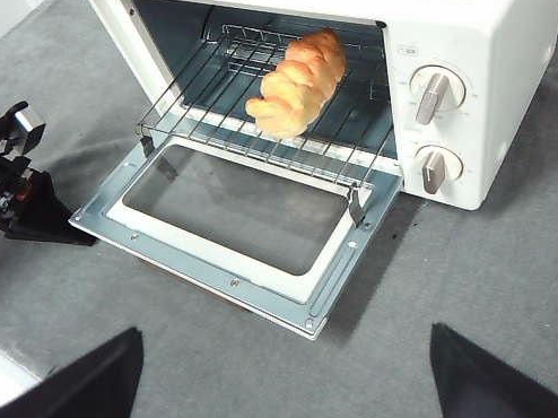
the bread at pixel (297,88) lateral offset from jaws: 0.9 cm right.
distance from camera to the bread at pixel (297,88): 41.9 cm.
